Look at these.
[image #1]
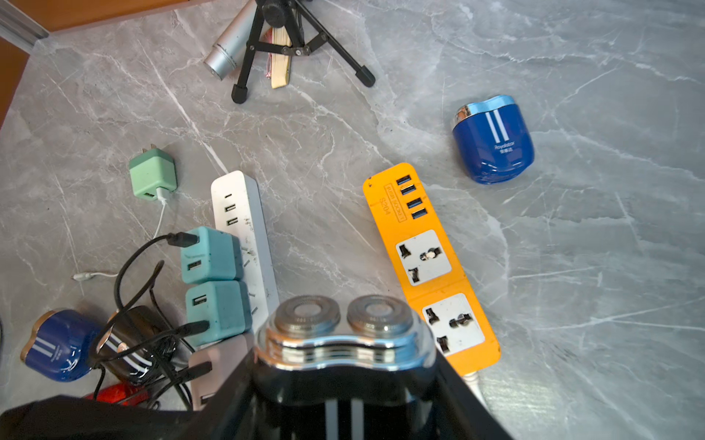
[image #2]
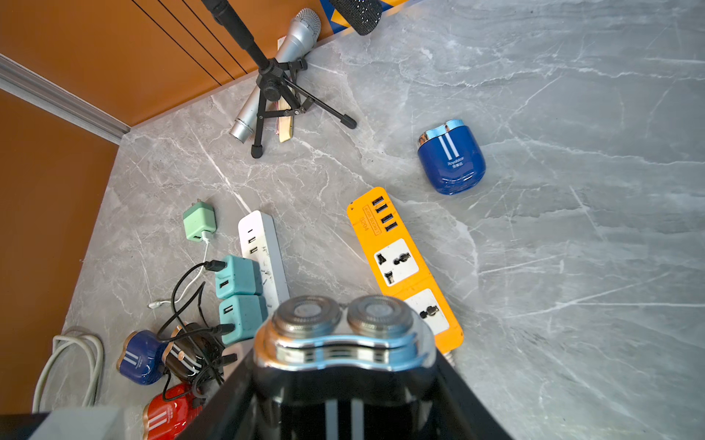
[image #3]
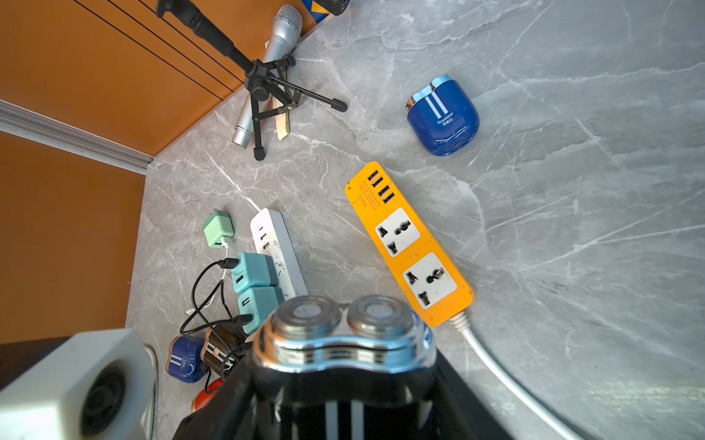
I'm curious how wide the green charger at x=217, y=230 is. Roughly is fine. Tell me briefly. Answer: Close to 5 centimeters.
